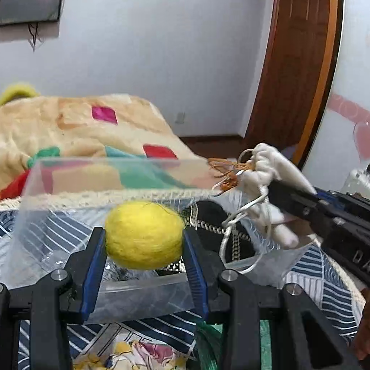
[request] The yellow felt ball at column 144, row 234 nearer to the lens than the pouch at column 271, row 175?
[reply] Yes.
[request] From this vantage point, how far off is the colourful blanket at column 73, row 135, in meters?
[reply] I'd estimate 0.528 m.
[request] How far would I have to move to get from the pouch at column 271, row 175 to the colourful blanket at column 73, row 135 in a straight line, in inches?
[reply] My estimate is 21.0 in.
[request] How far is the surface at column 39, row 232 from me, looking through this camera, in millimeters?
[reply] The depth is 183 mm.
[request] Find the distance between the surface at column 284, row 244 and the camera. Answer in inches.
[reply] About 5.6 in.
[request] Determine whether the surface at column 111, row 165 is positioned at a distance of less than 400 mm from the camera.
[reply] Yes.
